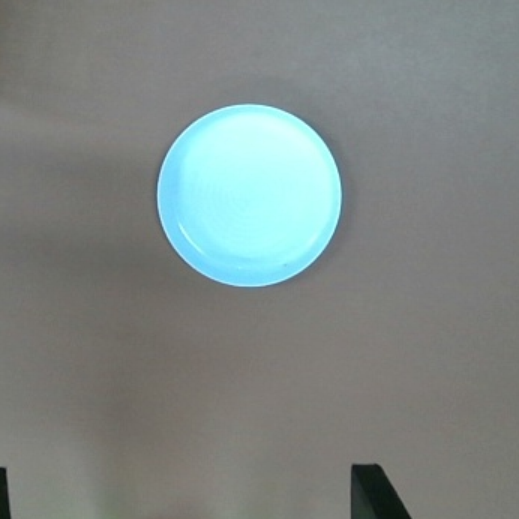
### What's the actual width across the pale blue plate at (249, 183)? Tell me briefly.
Maybe 184 mm.

### How far back from the lens is the pale blue plate at (249, 183)? Tell me briefly.
It's about 593 mm away.

